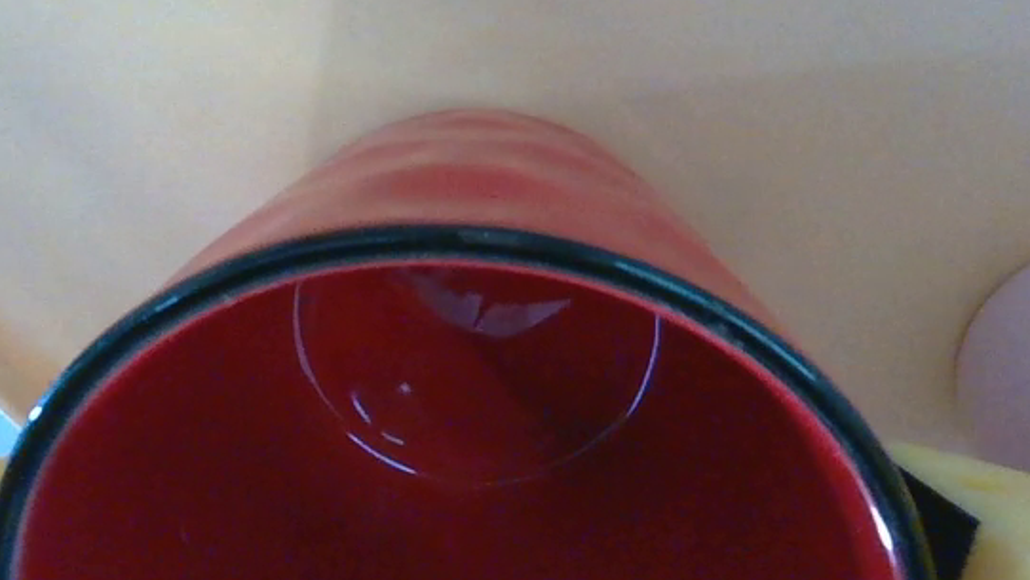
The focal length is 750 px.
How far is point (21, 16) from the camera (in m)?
0.138
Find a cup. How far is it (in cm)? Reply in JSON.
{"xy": [449, 502], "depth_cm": 12.4}
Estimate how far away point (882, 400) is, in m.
0.150
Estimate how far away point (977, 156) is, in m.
0.135
